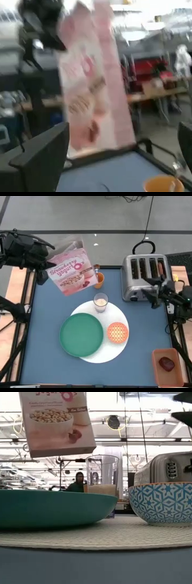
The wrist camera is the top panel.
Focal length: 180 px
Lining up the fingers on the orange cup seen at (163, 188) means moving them 114 millimeters to the right and 267 millimeters down.
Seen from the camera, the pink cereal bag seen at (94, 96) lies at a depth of 363 millimeters.
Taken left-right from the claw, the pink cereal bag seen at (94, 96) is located 35 millimeters to the left.
